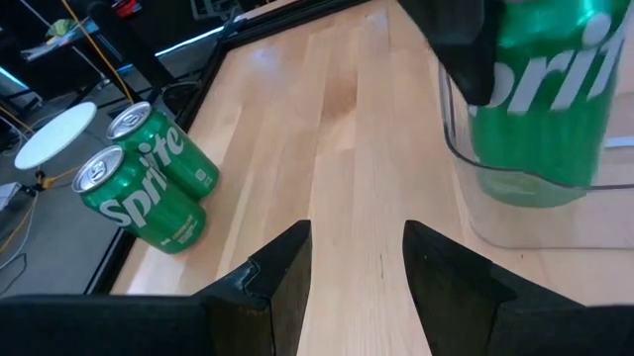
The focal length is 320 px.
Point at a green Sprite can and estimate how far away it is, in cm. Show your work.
Pixel: (538, 128)
Edge pixels: (494, 86), (610, 110)
Span in pixels = sqrt((610 - 494)^2 + (110 - 86)^2) = 118 px
True span ≈ 5.7 cm
Depth = focal length * true span / span in pixels = 320 * 5.7 / 118 = 15.5 cm
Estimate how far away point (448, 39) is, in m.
0.143
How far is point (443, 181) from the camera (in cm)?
29.0
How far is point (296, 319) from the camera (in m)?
0.082
